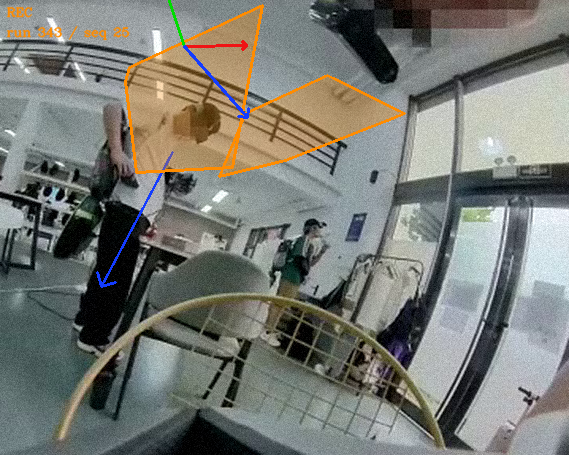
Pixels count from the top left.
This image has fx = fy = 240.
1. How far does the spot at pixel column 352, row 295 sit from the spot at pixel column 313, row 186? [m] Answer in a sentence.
Between the spot at pixel column 313, row 186 and the spot at pixel column 352, row 295, the distance is 1.97 m.
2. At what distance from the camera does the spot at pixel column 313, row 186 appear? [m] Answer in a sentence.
The camera sees the spot at pixel column 313, row 186 at a depth of 4.35 m.
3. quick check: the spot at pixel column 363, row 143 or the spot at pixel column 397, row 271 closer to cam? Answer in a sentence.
Out of the spot at pixel column 363, row 143 and the spot at pixel column 397, row 271, closest to the camera is the spot at pixel column 397, row 271.
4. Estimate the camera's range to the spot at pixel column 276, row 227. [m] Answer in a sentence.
The camera is separated from the spot at pixel column 276, row 227 by 5.28 m.
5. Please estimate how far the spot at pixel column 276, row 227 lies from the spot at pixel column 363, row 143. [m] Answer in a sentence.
The real-world distance between the spot at pixel column 276, row 227 and the spot at pixel column 363, row 143 is approximately 2.31 m.
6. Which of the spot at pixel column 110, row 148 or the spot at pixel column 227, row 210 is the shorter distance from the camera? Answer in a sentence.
Of the spot at pixel column 110, row 148 and the spot at pixel column 227, row 210, the one in front from the camera's view is the spot at pixel column 110, row 148.
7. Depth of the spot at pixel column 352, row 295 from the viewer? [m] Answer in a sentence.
The spot at pixel column 352, row 295 appears at a camera distance of 3.22 m.
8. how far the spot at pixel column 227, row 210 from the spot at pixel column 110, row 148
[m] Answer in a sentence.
The distance from the spot at pixel column 227, row 210 to the spot at pixel column 110, row 148 is 4.53 m.
